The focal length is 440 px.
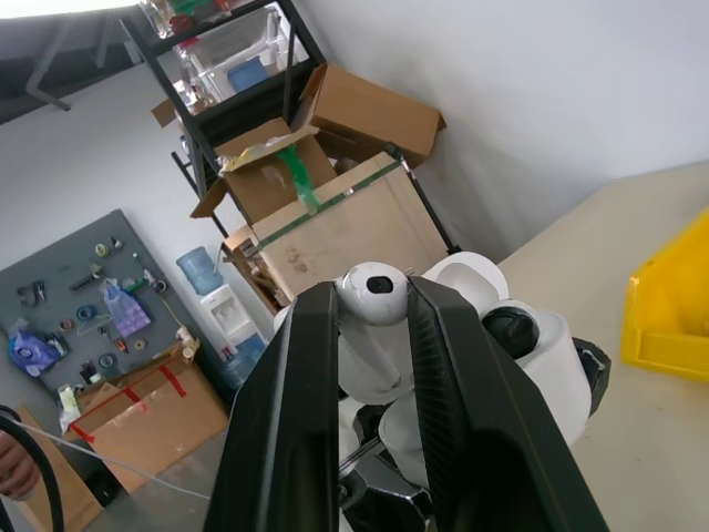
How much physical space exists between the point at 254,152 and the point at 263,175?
0.059 meters

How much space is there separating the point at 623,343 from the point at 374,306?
1.094ft

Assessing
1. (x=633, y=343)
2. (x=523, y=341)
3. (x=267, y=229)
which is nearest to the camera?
(x=523, y=341)

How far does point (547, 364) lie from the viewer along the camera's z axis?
9.6 cm

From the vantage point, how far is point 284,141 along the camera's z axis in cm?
96.3

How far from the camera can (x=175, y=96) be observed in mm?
1174

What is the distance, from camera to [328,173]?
3.341 ft

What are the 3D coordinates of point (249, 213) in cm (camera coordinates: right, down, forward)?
(-21.9, -11.8, 98.8)

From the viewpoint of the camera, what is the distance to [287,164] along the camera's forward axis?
3.233ft

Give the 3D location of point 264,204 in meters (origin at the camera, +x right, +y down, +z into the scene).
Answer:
(-0.188, -0.138, 0.994)

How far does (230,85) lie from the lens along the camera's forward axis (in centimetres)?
125.5

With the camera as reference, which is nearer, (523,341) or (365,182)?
(523,341)

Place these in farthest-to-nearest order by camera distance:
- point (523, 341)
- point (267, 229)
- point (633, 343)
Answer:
point (267, 229) → point (633, 343) → point (523, 341)

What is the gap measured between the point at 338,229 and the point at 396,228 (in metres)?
0.141

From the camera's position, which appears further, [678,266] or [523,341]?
[678,266]

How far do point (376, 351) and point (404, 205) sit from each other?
965 millimetres

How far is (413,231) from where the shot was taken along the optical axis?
1057mm

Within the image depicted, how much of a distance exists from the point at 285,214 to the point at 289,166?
4.32 inches

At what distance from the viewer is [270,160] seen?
0.993m

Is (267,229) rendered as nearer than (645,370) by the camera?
No

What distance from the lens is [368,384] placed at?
114 millimetres

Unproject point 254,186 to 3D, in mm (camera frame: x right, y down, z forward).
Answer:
(-209, -177, 987)

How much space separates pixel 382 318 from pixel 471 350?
3.4 cm
